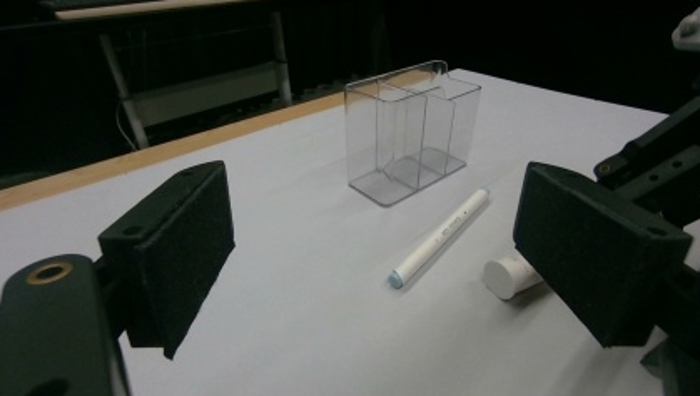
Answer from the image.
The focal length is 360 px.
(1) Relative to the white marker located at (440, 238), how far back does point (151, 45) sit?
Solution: It's 4.7 ft deeper.
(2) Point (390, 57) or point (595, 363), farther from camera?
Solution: I think point (390, 57).
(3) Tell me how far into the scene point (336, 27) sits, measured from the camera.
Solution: Approximately 8.3 ft.
